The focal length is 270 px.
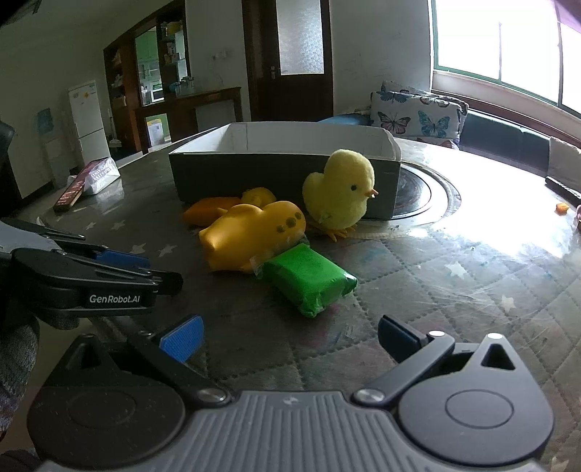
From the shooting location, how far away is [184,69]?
8.393 feet

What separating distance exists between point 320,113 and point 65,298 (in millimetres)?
2482

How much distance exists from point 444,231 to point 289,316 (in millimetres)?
204

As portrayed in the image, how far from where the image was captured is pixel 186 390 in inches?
2.24

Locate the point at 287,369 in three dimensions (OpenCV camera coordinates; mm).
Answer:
(-2, 75, 158)

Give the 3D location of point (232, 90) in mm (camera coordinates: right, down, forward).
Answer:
(-563, -1542, 2208)

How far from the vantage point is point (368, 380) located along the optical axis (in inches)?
5.82

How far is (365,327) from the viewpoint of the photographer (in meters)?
0.181

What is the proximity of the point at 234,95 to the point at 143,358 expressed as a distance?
271.8cm

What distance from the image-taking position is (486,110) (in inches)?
59.01

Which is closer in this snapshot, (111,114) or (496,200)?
(496,200)

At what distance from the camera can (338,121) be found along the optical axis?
1.401m

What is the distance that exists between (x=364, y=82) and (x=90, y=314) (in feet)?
7.231

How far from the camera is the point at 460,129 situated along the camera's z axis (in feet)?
4.387

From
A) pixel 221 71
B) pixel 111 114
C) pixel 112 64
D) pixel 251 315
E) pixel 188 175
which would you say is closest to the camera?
pixel 251 315

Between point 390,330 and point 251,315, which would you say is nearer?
point 390,330

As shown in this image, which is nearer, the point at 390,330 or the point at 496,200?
the point at 390,330

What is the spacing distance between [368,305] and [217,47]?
2.911 meters

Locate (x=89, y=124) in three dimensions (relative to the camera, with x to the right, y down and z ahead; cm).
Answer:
(-296.4, -185.6, 278.8)

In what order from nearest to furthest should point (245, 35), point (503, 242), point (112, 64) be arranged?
point (503, 242) < point (245, 35) < point (112, 64)

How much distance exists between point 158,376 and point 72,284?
7.0cm

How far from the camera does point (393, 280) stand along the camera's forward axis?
0.711 ft

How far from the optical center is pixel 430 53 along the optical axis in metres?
1.352
